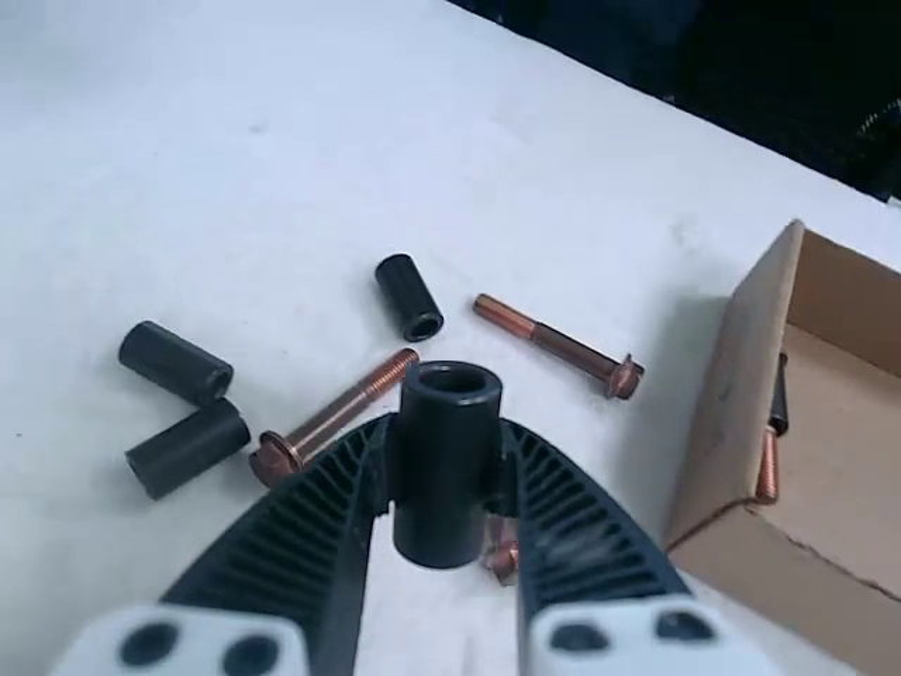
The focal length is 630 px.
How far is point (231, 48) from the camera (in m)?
0.35
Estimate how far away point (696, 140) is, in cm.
40.8
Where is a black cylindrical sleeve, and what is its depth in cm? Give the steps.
Position in the image: (446, 493)
Edge pixels: (440, 568), (449, 361)
Apparent span = sqrt((449 - 440)^2 + (568 - 361)^2) = 207 px
Real span: about 4.2 cm
Depth = focal length * real span / apparent span = 630 * 4.2 / 207 = 12.8 cm
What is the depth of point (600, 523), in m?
0.10
